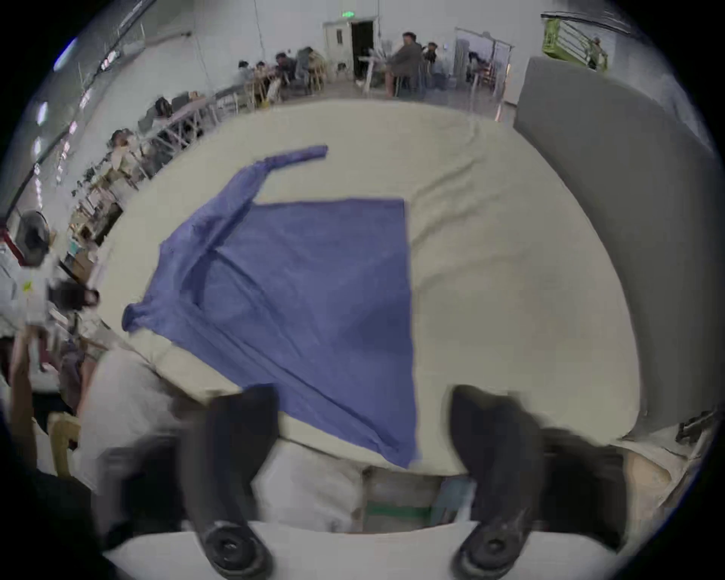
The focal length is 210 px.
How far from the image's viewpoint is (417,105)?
2.868 feet

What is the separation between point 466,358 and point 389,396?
4.58 inches

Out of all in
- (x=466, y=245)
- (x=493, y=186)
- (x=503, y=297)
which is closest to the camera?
(x=503, y=297)

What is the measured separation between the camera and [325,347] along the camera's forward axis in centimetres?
28.4

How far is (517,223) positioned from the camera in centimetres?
38.7

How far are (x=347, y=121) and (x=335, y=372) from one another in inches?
35.99

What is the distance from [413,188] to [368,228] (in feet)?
0.558

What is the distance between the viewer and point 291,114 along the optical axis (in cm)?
83.8

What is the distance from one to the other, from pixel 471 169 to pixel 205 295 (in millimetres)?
716

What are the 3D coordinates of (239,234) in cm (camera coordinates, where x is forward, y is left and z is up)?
(39.6, 25.8, 11.7)

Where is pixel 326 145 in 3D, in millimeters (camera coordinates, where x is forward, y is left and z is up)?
(576, 113, 456)

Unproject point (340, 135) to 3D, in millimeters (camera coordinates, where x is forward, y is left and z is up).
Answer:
(619, 78, 535)

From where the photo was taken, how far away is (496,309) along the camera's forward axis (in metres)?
0.295

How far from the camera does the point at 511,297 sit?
30.3cm

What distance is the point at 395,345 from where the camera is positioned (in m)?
0.281

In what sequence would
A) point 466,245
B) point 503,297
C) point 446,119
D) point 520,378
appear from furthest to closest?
1. point 446,119
2. point 466,245
3. point 503,297
4. point 520,378

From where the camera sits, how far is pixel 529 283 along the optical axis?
0.313 m

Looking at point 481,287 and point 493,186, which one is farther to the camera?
point 493,186

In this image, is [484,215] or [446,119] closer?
[484,215]

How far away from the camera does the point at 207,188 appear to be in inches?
20.42

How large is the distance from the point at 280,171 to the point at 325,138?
0.772 feet

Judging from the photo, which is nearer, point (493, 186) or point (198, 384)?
point (198, 384)

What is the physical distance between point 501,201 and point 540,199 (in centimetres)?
18.0
